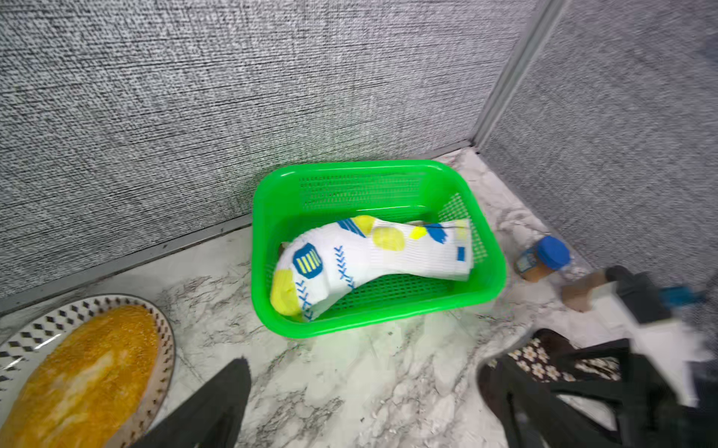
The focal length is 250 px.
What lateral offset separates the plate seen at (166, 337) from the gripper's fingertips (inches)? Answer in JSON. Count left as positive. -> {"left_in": 10.3}
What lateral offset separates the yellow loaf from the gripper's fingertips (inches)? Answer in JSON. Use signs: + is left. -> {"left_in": 11.5}
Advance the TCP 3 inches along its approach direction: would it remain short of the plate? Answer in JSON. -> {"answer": true}
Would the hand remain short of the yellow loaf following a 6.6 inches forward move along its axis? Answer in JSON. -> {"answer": false}
